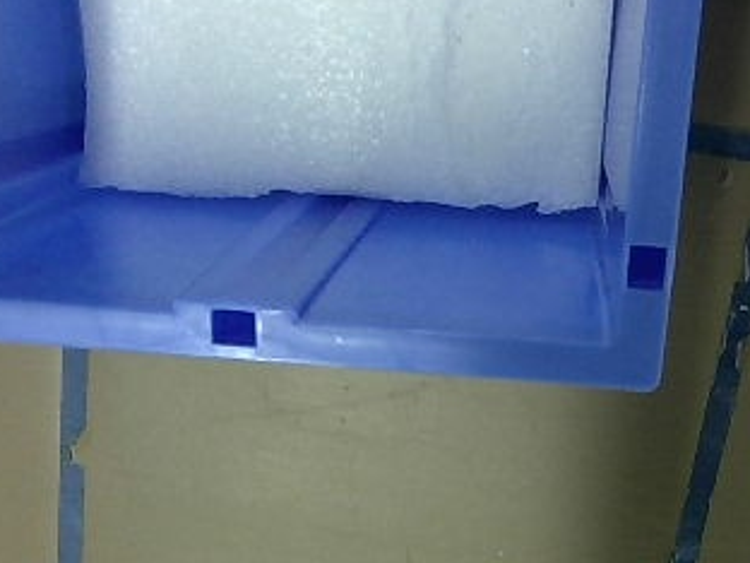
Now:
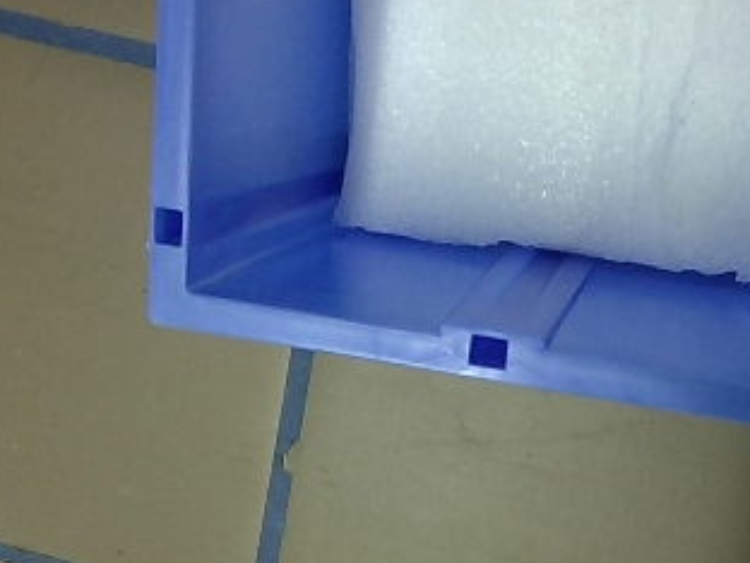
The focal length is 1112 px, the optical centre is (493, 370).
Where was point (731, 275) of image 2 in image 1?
[533, 207]
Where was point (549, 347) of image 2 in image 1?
[304, 316]
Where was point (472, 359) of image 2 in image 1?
[216, 338]
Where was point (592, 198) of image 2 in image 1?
[369, 133]
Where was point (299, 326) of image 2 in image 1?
[11, 317]
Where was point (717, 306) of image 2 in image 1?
[517, 244]
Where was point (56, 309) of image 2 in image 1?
out of view
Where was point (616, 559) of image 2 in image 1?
[449, 521]
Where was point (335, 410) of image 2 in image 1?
[121, 392]
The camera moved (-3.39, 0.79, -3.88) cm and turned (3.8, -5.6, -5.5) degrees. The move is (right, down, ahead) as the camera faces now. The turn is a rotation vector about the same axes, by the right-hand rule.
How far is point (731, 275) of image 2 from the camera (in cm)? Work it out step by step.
Match in image 1: (533, 207)
Lens distortion: small
With the camera's turn undone = (533, 207) rotated by (-3.8, 5.6, 5.5) degrees = (654, 290)
Shift in x = 654 - 731 = -77 px
Pixels from centre = 654 - 493 = 161 px
Depth = (focal length * move right - pixels from centre * move ahead) / shift = (1112 * (-3.39) - 161 * (-3.88)) / (-77) = (-3769.68 - (-624.68)) / (-77) = -3145 / (-77) = 40.8 cm
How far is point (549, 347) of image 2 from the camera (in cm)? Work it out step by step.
Match in image 1: (304, 316)
Lens distortion: small
With the camera's turn undone = (304, 316) rotated by (-3.8, 5.6, 5.5) degrees = (417, 377)
Shift in x = 417 - 549 = -132 px
Pixels from centre = 417 - 493 = -76 px
Depth = (focal length * move right - pixels from centre * move ahead) / shift = (1112 * (-3.39) - (-76) * (-3.88)) / (-132) = (-3769.68 - 294.88) / (-132) = -4064.56 / (-132) = 30.8 cm
